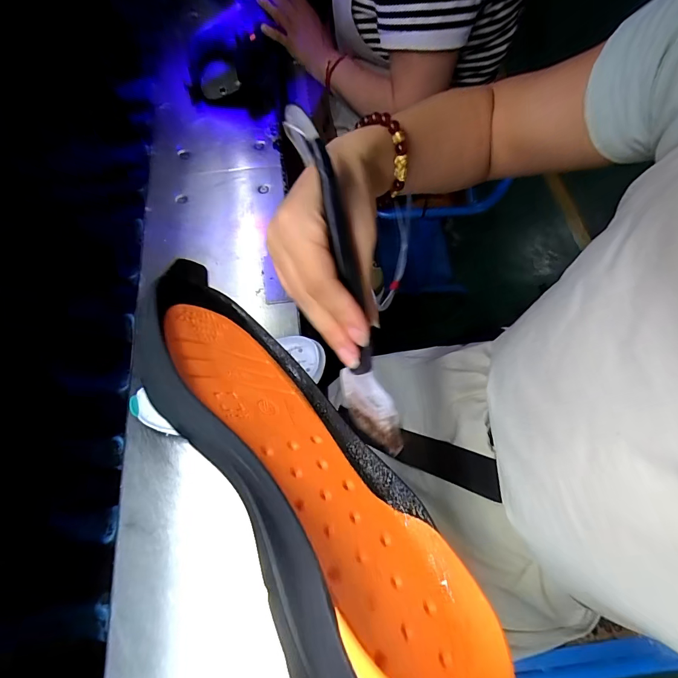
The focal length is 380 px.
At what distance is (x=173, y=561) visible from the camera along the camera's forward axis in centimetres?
42.0

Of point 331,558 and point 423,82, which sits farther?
point 423,82

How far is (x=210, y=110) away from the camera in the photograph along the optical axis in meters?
0.655

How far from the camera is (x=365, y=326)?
207 mm

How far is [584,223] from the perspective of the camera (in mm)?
1268

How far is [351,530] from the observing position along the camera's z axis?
21.1 cm

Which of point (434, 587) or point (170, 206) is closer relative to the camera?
point (434, 587)

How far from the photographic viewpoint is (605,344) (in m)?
0.171

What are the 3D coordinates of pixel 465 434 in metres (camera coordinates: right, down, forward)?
(0.114, 0.085, 0.338)

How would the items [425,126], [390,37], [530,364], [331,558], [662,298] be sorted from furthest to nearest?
[390,37], [425,126], [530,364], [331,558], [662,298]

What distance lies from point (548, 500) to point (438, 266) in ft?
3.561

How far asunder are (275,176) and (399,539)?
1.976ft

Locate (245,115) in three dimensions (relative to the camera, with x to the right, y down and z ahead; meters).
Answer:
(-0.164, -0.393, 0.663)

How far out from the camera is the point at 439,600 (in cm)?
20.3

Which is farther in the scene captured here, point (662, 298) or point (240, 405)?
point (240, 405)

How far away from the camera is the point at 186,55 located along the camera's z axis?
67.6 centimetres

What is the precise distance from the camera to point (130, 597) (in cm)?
40.5

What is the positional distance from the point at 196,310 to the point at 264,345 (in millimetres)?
61

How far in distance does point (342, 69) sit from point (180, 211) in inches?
14.22

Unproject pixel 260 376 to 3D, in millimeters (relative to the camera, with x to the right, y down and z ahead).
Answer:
(-59, 28, 286)

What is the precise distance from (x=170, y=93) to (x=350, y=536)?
826 millimetres

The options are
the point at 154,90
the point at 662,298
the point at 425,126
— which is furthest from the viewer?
the point at 154,90

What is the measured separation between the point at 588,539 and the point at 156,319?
272 millimetres
